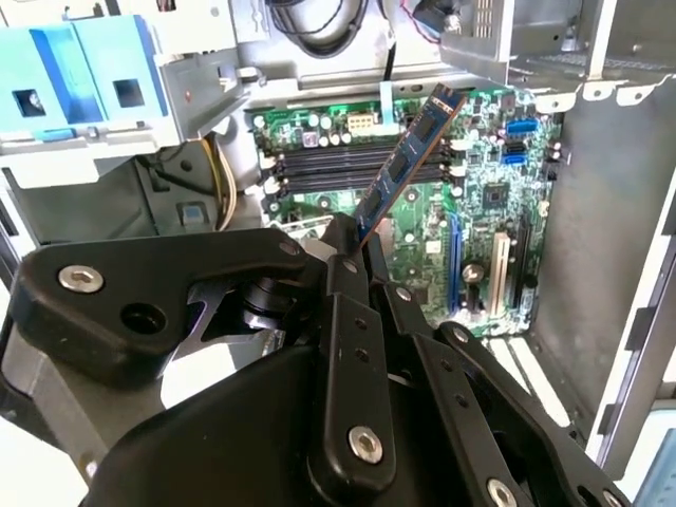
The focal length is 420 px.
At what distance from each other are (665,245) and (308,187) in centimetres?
24.0

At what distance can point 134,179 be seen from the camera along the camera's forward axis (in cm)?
35.6

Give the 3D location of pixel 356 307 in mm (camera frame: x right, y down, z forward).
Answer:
(5, 13, 98)

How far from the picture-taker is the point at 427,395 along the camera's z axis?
83mm

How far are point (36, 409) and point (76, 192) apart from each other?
0.226 metres

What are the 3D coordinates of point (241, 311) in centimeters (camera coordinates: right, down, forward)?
(-2.4, 1.5, 10.7)

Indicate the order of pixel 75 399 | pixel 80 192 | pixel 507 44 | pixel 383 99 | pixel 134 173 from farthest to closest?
1. pixel 134 173
2. pixel 383 99
3. pixel 80 192
4. pixel 507 44
5. pixel 75 399

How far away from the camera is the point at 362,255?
0.460ft

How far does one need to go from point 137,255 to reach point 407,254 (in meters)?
0.320

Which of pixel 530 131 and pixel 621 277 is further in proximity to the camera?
pixel 530 131

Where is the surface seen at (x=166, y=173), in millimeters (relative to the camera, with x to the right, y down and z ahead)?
(-147, -68, 357)

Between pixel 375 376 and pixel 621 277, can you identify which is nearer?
pixel 375 376

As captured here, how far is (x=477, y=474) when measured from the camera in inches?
2.56

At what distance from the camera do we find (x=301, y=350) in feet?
0.283

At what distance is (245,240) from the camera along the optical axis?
0.103 m

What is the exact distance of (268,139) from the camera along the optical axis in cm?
33.3

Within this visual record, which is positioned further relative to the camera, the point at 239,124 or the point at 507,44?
the point at 239,124

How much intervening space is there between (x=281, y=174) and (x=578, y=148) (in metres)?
0.229

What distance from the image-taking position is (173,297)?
76mm

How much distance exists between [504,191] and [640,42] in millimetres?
137

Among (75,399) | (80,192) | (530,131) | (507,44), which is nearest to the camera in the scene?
(75,399)

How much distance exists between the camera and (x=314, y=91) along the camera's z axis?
1.065 ft

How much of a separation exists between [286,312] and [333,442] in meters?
0.051
